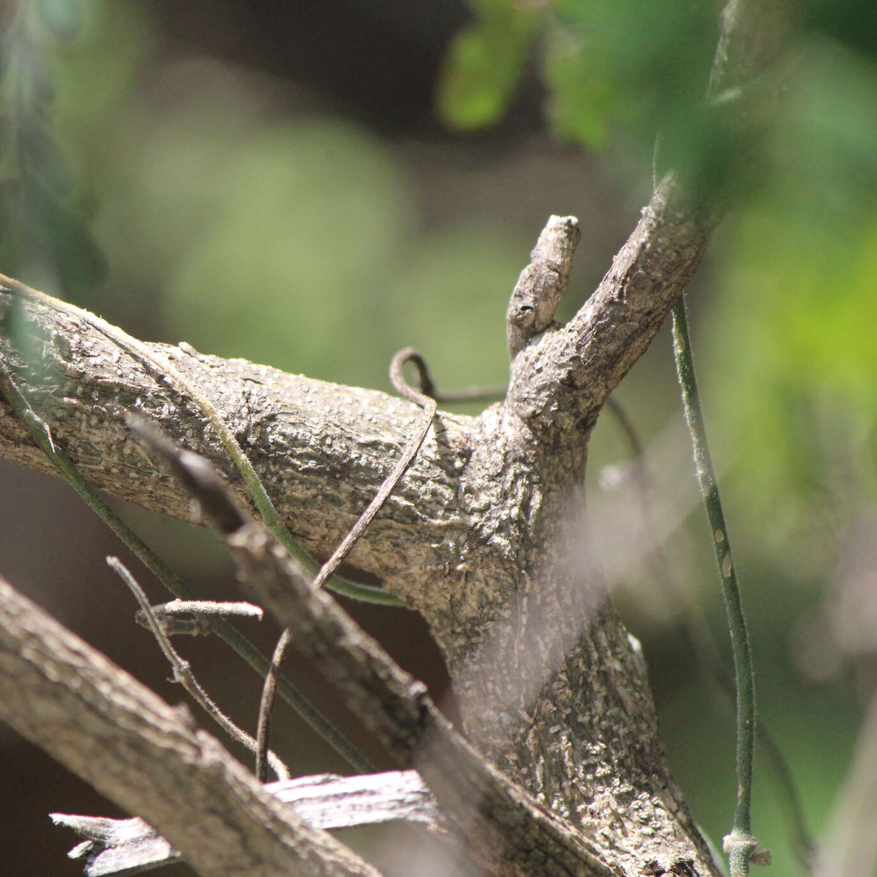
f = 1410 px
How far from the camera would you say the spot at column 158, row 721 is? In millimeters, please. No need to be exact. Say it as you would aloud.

three hundred twenty-five millimetres

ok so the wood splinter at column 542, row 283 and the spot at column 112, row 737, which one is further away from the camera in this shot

the wood splinter at column 542, row 283

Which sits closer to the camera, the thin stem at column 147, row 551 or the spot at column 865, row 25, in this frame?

the spot at column 865, row 25

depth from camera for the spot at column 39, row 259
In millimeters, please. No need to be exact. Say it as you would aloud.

three hundred nine millimetres

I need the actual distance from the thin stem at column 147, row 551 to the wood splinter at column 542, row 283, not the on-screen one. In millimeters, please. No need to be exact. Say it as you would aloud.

one hundred fifty-four millimetres

